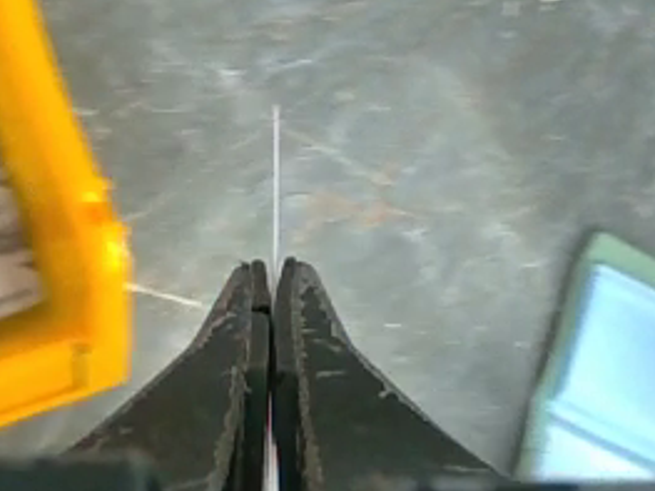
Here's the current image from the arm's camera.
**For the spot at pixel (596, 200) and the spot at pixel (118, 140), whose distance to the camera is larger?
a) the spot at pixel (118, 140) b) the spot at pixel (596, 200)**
b

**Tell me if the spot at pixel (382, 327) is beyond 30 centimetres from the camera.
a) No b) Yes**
b

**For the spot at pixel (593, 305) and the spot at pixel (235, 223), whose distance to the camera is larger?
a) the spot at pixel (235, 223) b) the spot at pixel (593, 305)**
b

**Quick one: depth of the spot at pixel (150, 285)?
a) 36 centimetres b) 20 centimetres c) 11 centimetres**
a

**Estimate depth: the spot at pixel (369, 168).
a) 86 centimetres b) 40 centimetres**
b

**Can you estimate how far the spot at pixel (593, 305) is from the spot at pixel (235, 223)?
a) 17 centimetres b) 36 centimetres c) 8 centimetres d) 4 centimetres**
a

